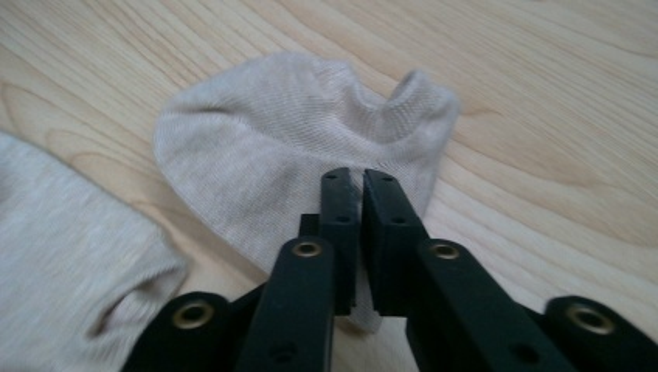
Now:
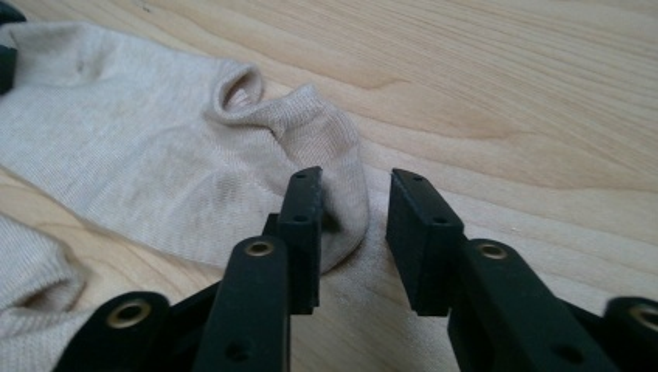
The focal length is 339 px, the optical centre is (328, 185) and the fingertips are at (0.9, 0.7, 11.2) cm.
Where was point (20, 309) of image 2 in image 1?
[139, 293]
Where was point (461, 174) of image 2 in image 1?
[548, 216]
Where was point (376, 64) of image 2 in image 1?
[469, 90]
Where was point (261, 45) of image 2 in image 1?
[356, 48]
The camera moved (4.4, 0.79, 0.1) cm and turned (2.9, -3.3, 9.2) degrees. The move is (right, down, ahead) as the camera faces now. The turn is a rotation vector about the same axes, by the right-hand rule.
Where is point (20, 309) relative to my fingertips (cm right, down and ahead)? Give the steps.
Match in image 1: (139, 293)
Lens distortion: small
Corrected for the turn = (139, 293) rotated by (-2.9, 3.3, -9.2) degrees = (181, 336)
Parallax in x = 181 - 20 = 161 px
Pixels from centre = 181 - 328 = -147 px
Depth = (focal length * move right - pixels from centre * move ahead) / parallax = (339 * 4.4 - (-147) * 0.1) / 161 = (1491.6 - (-14.7)) / 161 = 1506.3 / 161 = 9.4 cm
Right of the camera = (x - centre x) * depth / focal length = (20 - 328) * 9.4 / 339 = -8.5 cm
Down from the camera = (y - centre y) * depth / focal length = (309 - 185) * 9.4 / 339 = 3.4 cm
From the fingertips = (right, down, depth) - fingertips = (-8.5, 3.4, 9.4) - (0.9, 0.7, 11.2) = (-9.4, 2.7, -1.8) cm
Between the fingers? no
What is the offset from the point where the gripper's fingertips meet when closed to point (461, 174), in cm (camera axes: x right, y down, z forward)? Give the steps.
Match in image 1: (548, 216)
Lens distortion: small
Corrected for the turn = (548, 216) rotated by (-2.9, 3.3, -9.2) degrees = (581, 196)
Parallax in x = 581 - 461 = 120 px
Pixels from centre = 581 - 328 = 253 px
Depth = (focal length * move right - pixels from centre * move ahead) / parallax = (339 * 4.4 - 253 * 0.1) / 120 = (1491.6 - 25.3) / 120 = 1466.3 / 120 = 12.2 cm
Right of the camera = (x - centre x) * depth / focal length = (461 - 328) * 12.2 / 339 = 4.8 cm
Down from the camera = (y - centre y) * depth / focal length = (174 - 185) * 12.2 / 339 = -0.4 cm
From the fingertips = (right, down, depth) - fingertips = (4.8, -0.4, 12.2) - (0.9, 0.7, 11.2) = (3.9, -1.1, 1.0) cm
Between the fingers? maybe
